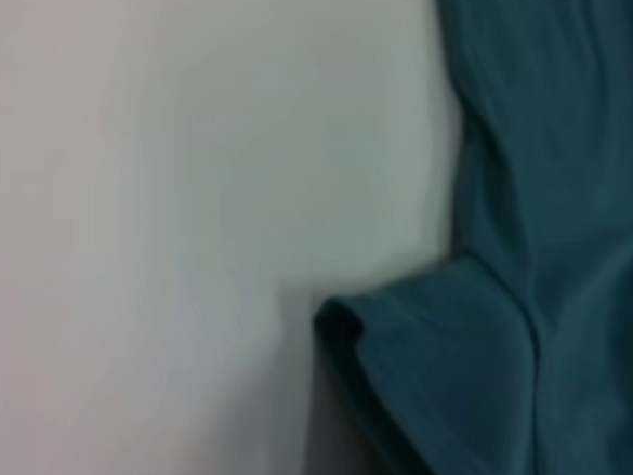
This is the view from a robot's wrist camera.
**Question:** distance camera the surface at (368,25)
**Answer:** 28.8 centimetres

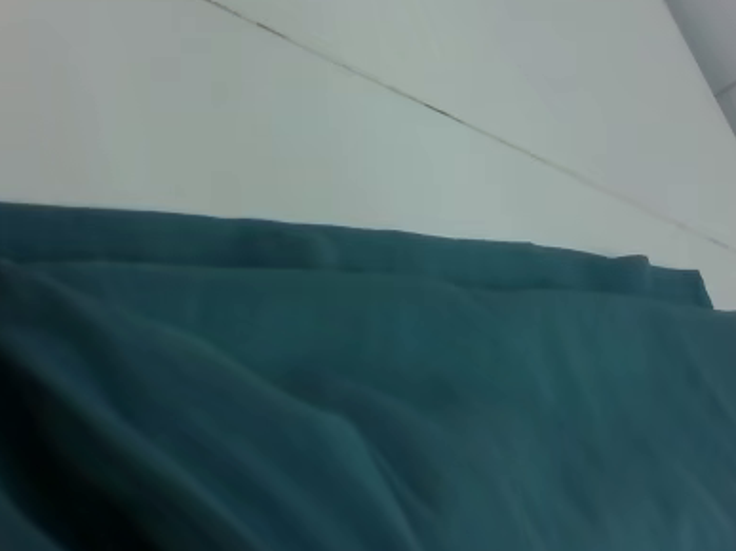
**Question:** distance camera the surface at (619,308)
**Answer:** 49.2 centimetres

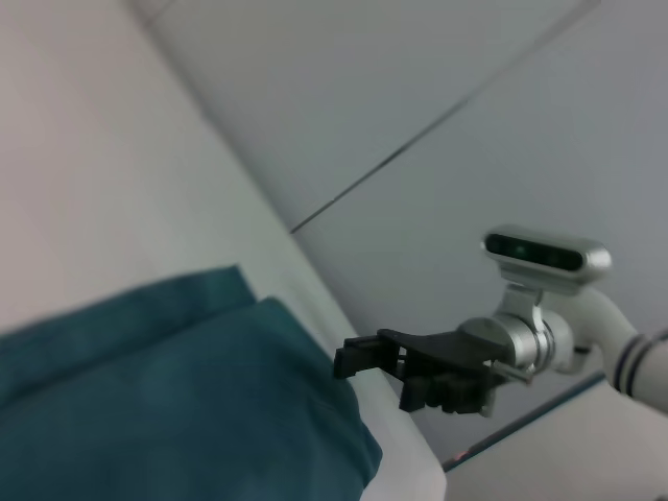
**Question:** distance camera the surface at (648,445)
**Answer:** 223.9 centimetres

